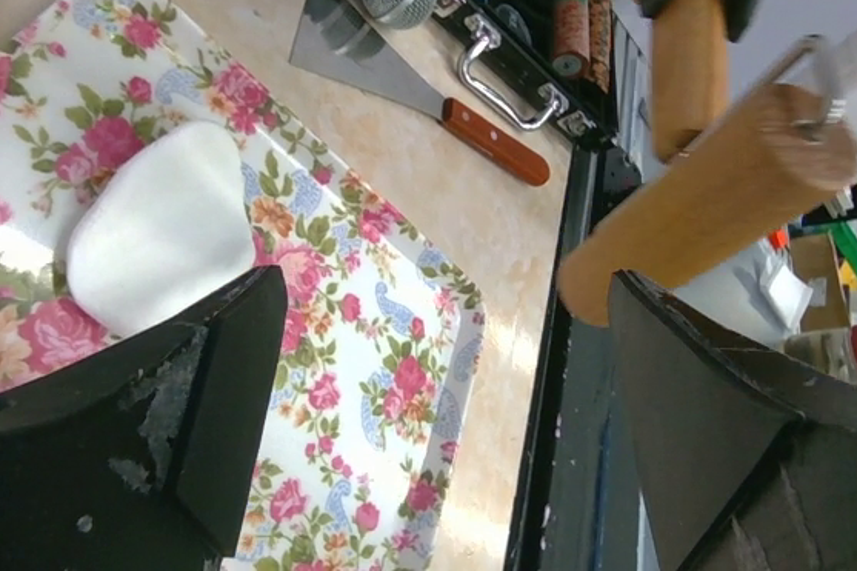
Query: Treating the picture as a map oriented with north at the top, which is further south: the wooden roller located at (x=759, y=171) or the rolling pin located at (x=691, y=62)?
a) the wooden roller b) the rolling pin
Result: a
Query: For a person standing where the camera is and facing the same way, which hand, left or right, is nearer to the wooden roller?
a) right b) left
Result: a
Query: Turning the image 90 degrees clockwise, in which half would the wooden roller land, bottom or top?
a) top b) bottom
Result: b
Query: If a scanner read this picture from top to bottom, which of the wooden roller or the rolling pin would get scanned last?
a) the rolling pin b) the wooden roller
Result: b
